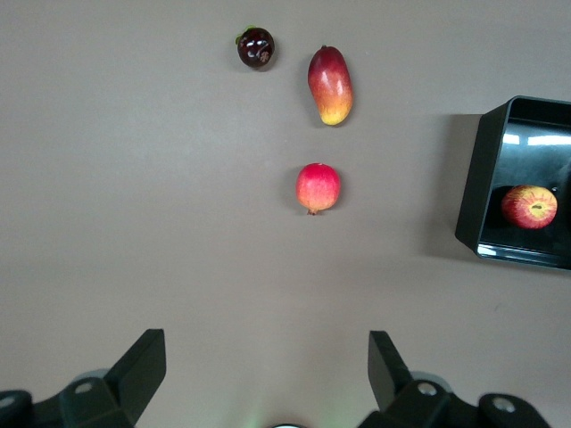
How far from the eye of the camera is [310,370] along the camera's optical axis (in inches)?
26.75

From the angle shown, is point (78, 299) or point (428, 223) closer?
point (428, 223)

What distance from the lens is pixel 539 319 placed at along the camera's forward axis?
63.6cm

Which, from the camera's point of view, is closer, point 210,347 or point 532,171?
point 532,171

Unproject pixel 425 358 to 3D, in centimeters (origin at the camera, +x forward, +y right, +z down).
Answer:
(66.0, 26.3, 27.1)

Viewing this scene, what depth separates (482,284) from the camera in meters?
0.633

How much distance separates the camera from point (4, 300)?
699mm

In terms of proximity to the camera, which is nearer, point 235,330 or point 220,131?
point 220,131

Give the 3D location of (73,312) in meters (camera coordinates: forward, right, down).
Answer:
(0.694, -0.435, 0.192)

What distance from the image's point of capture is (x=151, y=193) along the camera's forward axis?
2.121 feet

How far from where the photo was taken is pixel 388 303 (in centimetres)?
64.9

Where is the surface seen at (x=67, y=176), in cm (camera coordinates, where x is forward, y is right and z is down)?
(65.3, -42.1, -7.8)

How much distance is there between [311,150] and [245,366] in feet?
1.445

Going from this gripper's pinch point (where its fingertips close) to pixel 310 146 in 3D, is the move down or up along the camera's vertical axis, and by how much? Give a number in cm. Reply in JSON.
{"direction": "up", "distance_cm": 18.9}

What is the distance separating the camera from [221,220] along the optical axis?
64.5cm

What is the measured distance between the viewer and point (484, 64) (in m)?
0.579

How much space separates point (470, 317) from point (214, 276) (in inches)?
19.25

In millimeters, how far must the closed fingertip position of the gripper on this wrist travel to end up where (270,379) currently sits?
585

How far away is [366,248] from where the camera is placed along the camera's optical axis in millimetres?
636

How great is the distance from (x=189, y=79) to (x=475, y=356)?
73.8cm

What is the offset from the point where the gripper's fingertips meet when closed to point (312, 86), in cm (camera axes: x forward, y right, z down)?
(39.6, 5.0, -27.5)

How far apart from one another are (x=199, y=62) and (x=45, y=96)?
296 mm

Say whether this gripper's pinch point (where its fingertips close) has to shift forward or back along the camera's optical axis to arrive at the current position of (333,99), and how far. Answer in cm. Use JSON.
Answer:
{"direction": "forward", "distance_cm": 38.8}

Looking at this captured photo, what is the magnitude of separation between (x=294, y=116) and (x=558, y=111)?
40.8cm

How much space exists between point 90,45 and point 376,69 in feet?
1.672
